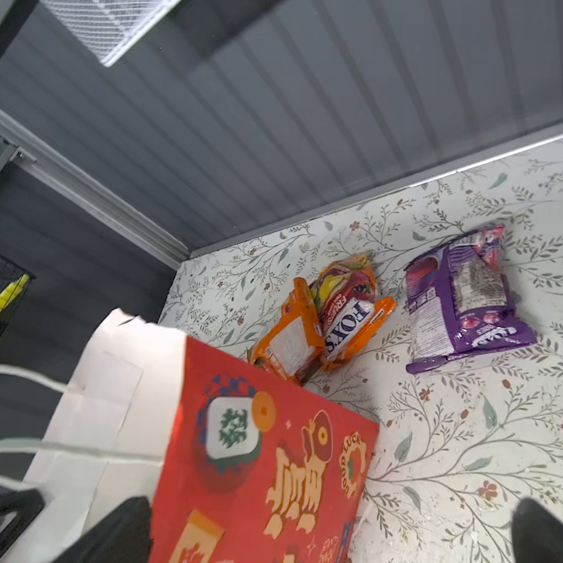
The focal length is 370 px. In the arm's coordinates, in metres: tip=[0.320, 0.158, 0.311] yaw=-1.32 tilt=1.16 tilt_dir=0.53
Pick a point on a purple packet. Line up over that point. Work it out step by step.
Purple packet: at (465, 298)
Where the gripper would land: (522, 559)
Error right in the picture ≈ 0.014 m (as if seen from straight overhead; perspective puts the point's pixel left of the landing spot)
Error up in the picture ≈ 0.215 m
Picture right, in the arm's axes = (cos(yaw), sin(yaw)) = (cos(-1.32), sin(-1.32)) = (0.248, -0.969)
Picture up, in the arm's axes = (-sin(yaw), cos(yaw)) = (0.969, 0.248)
Move = error right × picture right + error up × picture up = 0.014 × (0.248, -0.969) + 0.215 × (0.969, 0.248) = (0.212, 0.040) m
Target = tip + move = (0.320, 0.158) + (0.212, 0.040) = (0.532, 0.198) m
Length of the move = √(0.212² + 0.040²) = 0.216 m
Already lined up (within 0.02 m)? 0.216 ≥ 0.02, so no
